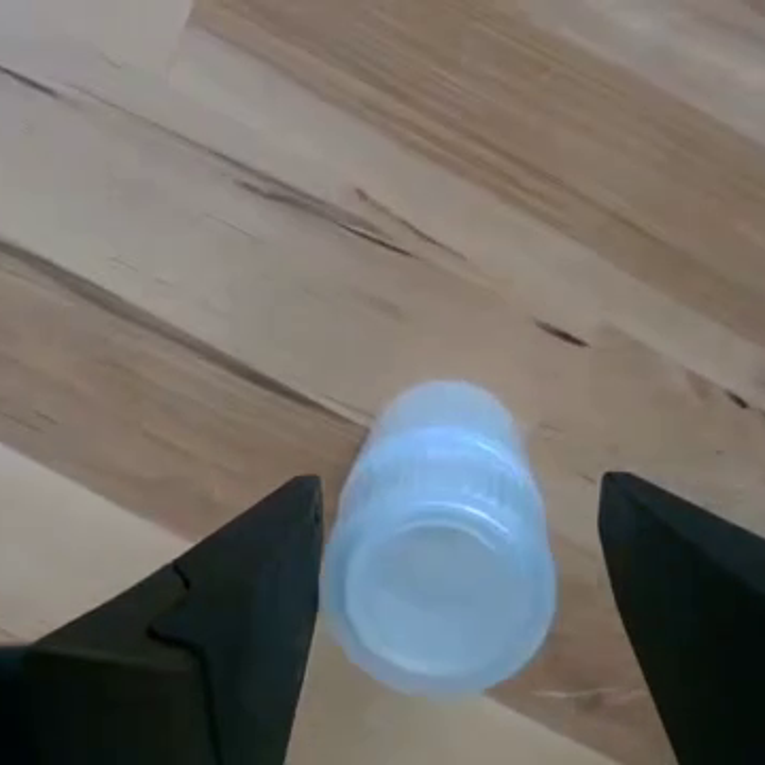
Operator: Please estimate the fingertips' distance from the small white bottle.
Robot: 2 centimeters
